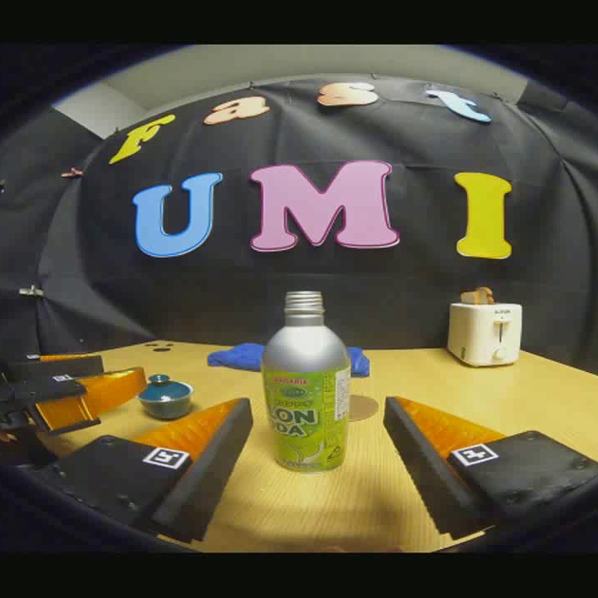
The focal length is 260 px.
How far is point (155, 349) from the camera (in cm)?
67.3
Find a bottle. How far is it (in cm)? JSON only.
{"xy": [306, 390], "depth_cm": 16.6}
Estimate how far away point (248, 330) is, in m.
0.708
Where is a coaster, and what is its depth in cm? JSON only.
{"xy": [364, 407], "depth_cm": 34.7}
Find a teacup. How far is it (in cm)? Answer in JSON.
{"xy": [165, 398], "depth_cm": 27.2}
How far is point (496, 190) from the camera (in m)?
0.520
